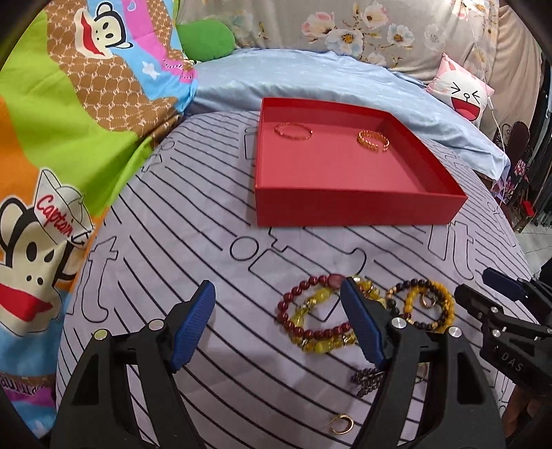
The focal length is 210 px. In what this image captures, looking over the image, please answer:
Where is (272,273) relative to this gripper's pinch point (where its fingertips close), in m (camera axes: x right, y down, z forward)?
(-0.003, 0.006, 0.039)

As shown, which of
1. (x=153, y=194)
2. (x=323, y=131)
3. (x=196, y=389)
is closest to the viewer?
(x=196, y=389)

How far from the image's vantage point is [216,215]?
206 mm

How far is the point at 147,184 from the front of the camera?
0.769ft

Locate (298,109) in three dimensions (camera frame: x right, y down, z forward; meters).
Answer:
(0.039, -0.197, 0.325)

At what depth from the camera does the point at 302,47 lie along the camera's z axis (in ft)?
2.886

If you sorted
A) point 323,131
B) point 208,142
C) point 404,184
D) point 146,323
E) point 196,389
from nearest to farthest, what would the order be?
point 196,389
point 146,323
point 404,184
point 208,142
point 323,131

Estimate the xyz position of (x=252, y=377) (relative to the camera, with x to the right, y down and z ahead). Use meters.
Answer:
(-0.017, 0.105, 0.117)

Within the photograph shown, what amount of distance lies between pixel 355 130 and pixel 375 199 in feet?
0.791

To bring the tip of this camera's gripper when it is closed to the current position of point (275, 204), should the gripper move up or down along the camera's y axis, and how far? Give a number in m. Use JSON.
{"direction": "up", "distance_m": 0.050}

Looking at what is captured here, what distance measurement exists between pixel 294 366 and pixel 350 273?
0.090 m

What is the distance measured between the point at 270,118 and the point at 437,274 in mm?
339

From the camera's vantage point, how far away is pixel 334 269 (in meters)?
0.173

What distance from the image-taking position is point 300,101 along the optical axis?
31.5 cm

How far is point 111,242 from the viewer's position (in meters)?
0.175

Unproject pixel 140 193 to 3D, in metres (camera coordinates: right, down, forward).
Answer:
(-0.168, -0.038, 0.223)

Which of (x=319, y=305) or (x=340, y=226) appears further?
(x=340, y=226)

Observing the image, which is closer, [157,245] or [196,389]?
[196,389]

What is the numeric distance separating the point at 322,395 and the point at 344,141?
0.338 meters

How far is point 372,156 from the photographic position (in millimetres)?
291

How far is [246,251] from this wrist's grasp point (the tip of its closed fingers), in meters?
0.058

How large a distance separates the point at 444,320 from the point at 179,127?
48.0cm

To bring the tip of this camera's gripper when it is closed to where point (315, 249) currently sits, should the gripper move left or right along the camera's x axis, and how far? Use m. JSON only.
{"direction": "right", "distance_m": 0.035}

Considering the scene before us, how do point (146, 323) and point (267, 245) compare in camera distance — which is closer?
point (146, 323)

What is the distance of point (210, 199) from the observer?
220 millimetres

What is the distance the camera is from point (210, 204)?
0.215 metres

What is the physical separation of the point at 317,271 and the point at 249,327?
7.2 cm
